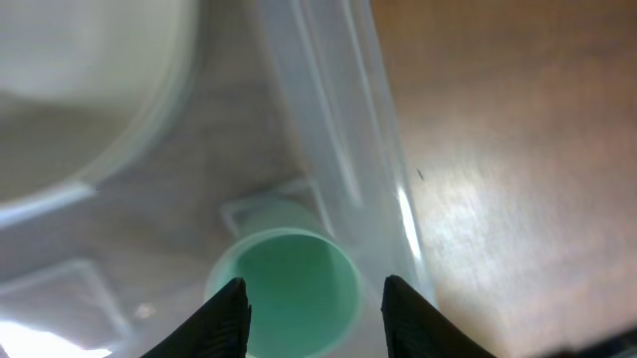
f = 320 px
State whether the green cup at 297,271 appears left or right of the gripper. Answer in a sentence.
The green cup at 297,271 is positioned to the gripper's left.

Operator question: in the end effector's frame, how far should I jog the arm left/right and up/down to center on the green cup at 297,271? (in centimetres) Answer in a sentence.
To line the gripper up with the green cup at 297,271 in its own frame, it should move 1.9 cm left and 12.4 cm down.

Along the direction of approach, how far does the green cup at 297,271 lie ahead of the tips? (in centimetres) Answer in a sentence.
The gripper's remaining advance to be level with the green cup at 297,271 is 14.8 cm.

